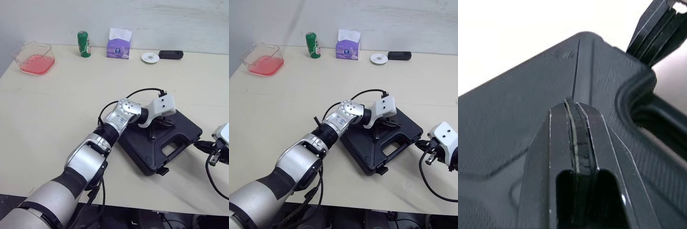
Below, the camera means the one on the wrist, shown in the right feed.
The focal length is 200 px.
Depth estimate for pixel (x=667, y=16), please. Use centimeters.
12.6 centimeters

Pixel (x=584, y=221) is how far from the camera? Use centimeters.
6.3 centimeters

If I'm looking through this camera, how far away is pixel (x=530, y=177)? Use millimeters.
55 millimeters

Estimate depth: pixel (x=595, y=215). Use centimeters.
6.2 centimeters

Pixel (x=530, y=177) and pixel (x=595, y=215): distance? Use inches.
1.0 inches

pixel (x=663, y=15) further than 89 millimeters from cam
yes

